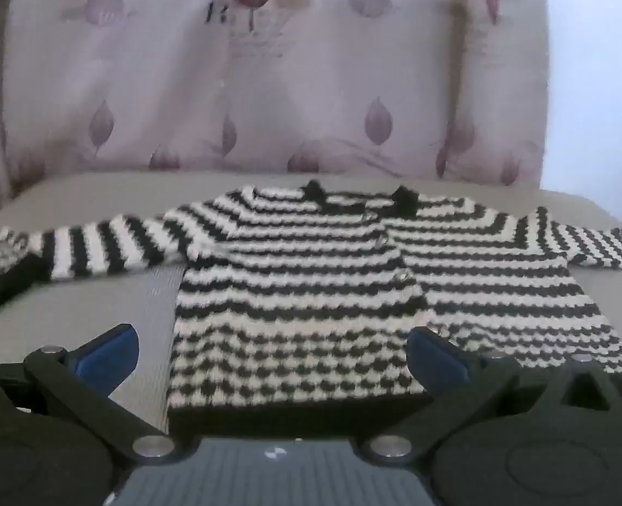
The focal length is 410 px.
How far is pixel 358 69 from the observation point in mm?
674

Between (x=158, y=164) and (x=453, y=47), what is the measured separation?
0.590 m

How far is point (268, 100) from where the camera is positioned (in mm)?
667

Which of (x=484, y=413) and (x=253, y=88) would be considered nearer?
(x=484, y=413)

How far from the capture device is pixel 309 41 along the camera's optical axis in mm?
635

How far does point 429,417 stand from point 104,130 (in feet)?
2.509

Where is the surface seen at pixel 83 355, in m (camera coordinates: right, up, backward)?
(-0.061, -0.029, -0.098)

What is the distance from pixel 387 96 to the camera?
2.299ft

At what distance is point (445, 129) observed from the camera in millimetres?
733

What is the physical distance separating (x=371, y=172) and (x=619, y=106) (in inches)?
27.34

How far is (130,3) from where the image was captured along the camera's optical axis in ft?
1.859

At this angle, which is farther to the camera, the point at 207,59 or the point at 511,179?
the point at 511,179

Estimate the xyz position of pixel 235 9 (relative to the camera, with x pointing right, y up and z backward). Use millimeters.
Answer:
(-118, 399, -585)

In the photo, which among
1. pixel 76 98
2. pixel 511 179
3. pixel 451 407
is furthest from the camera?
pixel 511 179

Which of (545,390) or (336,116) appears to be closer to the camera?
(545,390)

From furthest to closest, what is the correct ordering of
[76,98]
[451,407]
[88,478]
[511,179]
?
[511,179] > [76,98] > [451,407] > [88,478]

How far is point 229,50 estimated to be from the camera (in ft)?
2.024

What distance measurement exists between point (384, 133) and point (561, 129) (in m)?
0.445

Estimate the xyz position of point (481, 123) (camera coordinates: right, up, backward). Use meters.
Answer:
(0.335, 0.244, -0.725)

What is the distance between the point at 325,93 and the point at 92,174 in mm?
464

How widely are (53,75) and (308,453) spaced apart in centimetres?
77.2

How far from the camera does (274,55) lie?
634 mm

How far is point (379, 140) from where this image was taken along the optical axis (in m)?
0.737
